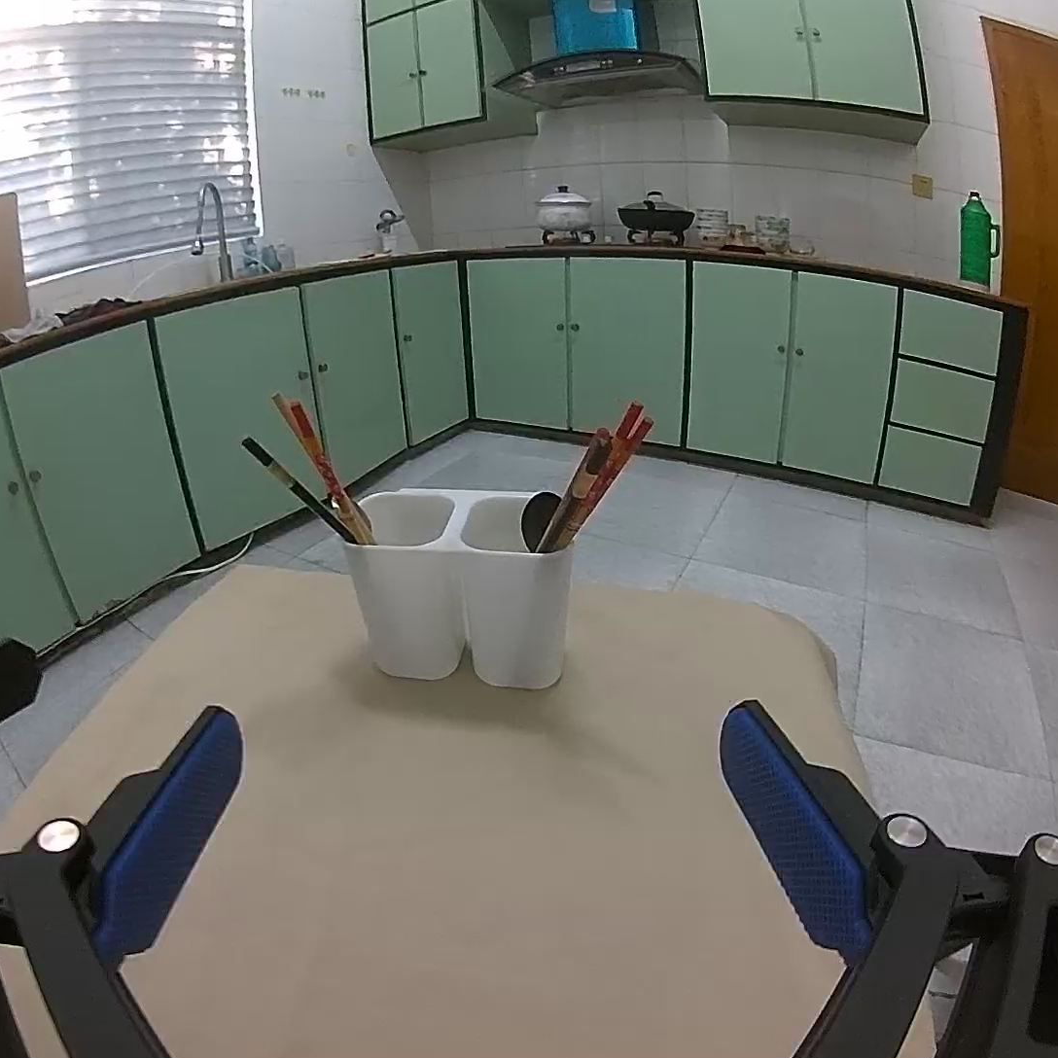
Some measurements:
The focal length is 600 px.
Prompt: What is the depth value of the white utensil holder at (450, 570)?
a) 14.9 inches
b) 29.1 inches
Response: a) 14.9 inches

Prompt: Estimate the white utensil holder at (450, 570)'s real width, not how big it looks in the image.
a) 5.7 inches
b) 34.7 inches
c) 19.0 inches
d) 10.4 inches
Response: a) 5.7 inches

